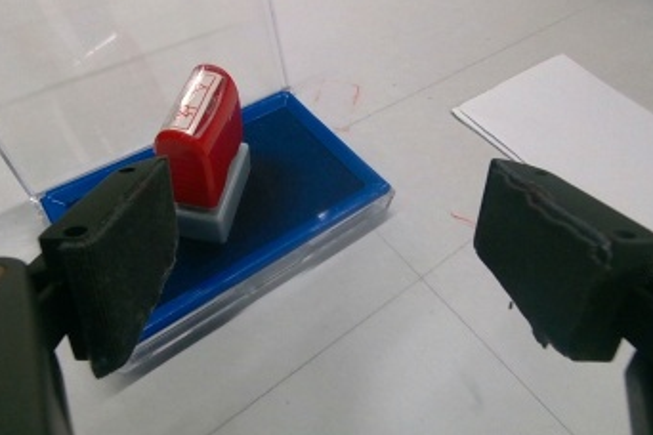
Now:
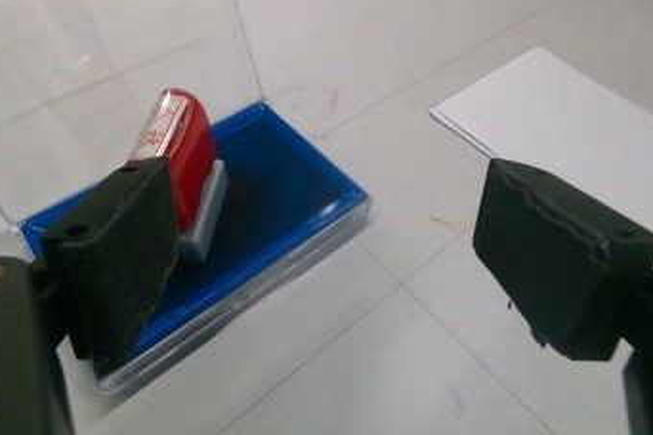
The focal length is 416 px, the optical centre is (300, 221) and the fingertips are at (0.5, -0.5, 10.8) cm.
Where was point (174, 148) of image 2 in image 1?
[207, 122]
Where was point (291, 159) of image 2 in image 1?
[314, 148]
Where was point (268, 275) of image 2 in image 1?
[287, 262]
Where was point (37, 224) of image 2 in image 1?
[57, 196]
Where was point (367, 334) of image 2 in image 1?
[386, 326]
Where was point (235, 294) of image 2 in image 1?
[253, 279]
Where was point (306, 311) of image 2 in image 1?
[324, 300]
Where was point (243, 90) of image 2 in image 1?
[268, 78]
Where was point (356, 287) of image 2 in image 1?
[375, 278]
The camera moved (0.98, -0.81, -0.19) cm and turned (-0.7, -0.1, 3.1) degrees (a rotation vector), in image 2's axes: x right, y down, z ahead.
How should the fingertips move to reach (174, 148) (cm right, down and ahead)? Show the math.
Same point in image 1: (207, 122)
Lens distortion: small
Without the rotation = (207, 122) rotated by (0.7, 0.1, -3.1) degrees = (202, 122)
Disparity in x = 202 - 174 = 28 px
Pixels from centre = 202 - 300 = -98 px
Depth = (focal length * move right - pixels from centre * move ahead) / disparity = (416 * 0.98 - (-98) * (-0.19)) / 28 = (407.68 - 18.62) / 28 = 389.06 / 28 = 13.9 cm
Right of the camera = (x - centre x) * depth / focal length = (174 - 300) * 13.9 / 416 = -4.2 cm
Down from the camera = (y - centre y) * depth / focal length = (148 - 221) * 13.9 / 416 = -2.4 cm
Offset = (right, down, depth) - fingertips = (-4.2, -2.4, 13.9) - (0.5, -0.5, 10.8) = (-4.7, -1.9, 3.1) cm
Would the fingertips close on that exact spot? no
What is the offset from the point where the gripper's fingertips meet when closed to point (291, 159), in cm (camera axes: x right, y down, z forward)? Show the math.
Same point in image 1: (314, 148)
Lens distortion: small
Without the rotation = (314, 148) rotated by (0.7, 0.1, -3.1) degrees = (311, 142)
Disparity in x = 311 - 291 = 20 px
Pixels from centre = 311 - 300 = 11 px
Depth = (focal length * move right - pixels from centre * move ahead) / disparity = (416 * 0.98 - 11 * (-0.19)) / 20 = (407.68 - (-2.09)) / 20 = 409.77 / 20 = 20.5 cm
Right of the camera = (x - centre x) * depth / focal length = (291 - 300) * 20.5 / 416 = -0.4 cm
Down from the camera = (y - centre y) * depth / focal length = (159 - 221) * 20.5 / 416 = -3.1 cm
Offset = (right, down, depth) - fingertips = (-0.4, -3.1, 20.5) - (0.5, -0.5, 10.8) = (-0.9, -2.6, 9.7) cm
Would the fingertips close on that exact spot? no
